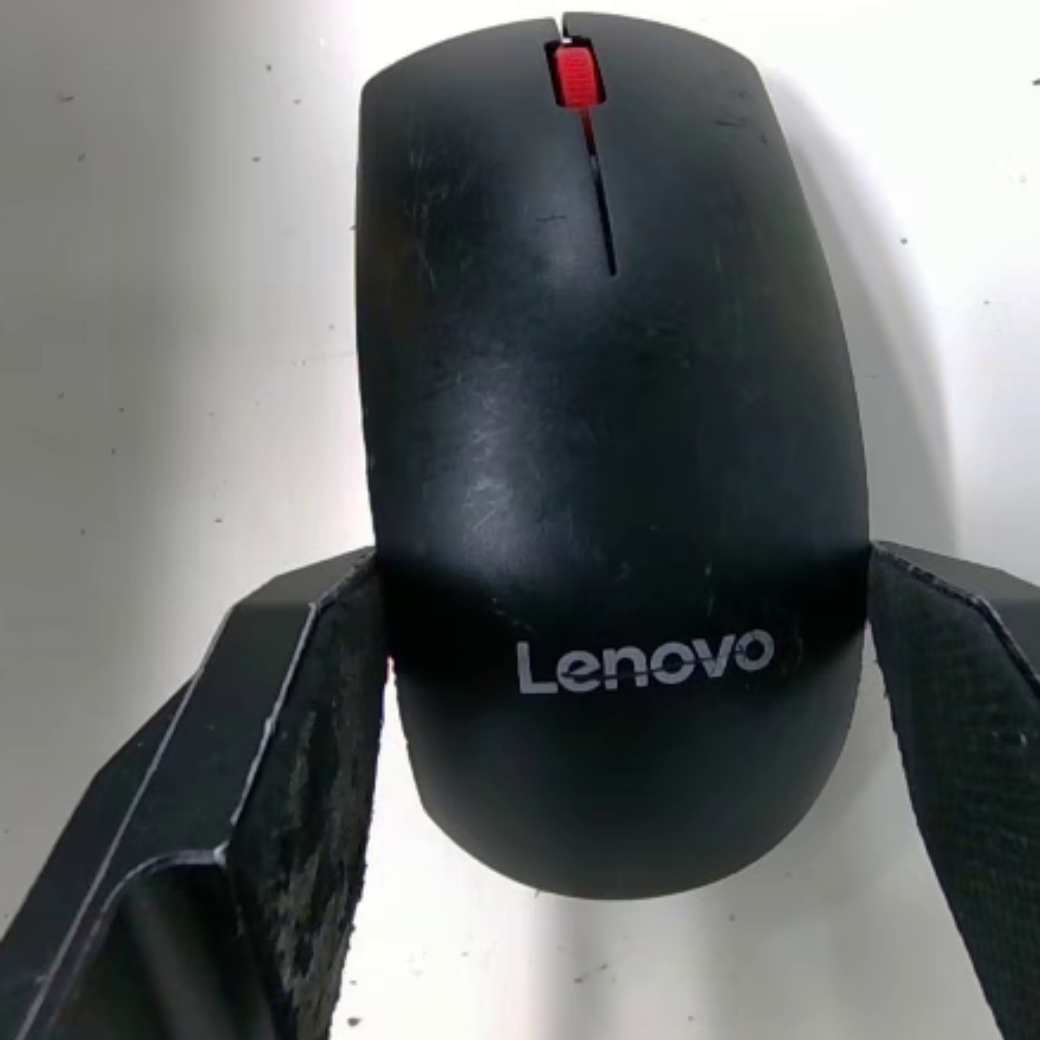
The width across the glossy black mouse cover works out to 2.1 in.
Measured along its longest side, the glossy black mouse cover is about 3.9 in.
